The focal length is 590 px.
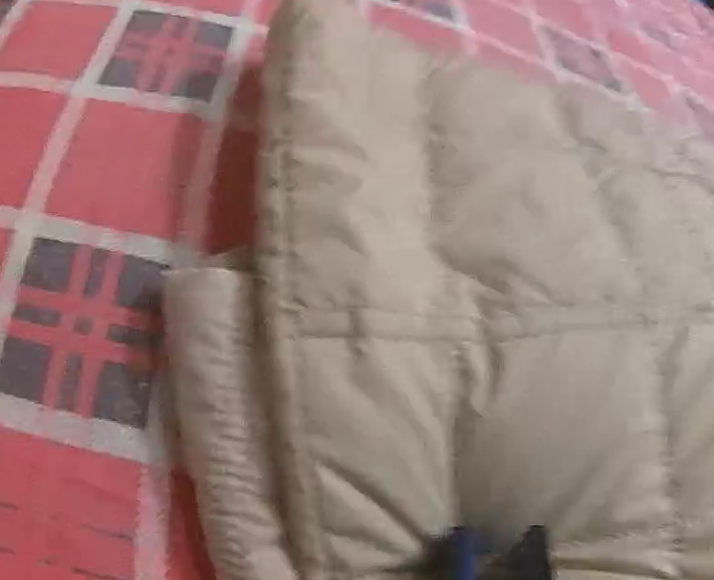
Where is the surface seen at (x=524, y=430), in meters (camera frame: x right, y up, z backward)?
(0.036, -0.030, -0.121)

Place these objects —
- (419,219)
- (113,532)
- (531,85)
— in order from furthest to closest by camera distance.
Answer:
1. (531,85)
2. (419,219)
3. (113,532)

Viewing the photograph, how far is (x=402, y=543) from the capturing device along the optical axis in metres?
0.104

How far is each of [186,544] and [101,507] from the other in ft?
0.069

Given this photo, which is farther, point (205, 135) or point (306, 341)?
point (205, 135)

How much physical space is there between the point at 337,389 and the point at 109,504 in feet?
0.190

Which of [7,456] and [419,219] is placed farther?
[419,219]

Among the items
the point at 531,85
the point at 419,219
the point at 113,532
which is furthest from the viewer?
the point at 531,85

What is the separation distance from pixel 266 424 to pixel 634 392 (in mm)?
89

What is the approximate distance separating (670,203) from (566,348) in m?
0.085

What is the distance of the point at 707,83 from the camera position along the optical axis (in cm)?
31.7

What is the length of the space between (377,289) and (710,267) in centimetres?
11.8

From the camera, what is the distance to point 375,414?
113mm

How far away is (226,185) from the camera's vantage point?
16.6cm

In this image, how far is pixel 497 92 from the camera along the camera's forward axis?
0.601 feet

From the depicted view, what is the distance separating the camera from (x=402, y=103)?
165 millimetres

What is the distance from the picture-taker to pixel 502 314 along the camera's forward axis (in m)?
0.135

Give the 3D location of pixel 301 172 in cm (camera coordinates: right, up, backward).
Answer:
(-1.3, 2.7, -13.4)

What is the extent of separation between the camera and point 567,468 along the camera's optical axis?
4.66 inches

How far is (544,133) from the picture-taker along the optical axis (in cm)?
17.9

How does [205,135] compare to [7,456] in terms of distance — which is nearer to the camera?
[7,456]

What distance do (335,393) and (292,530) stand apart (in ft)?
0.091

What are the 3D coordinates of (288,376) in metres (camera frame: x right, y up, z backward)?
(-0.014, -0.016, -0.113)
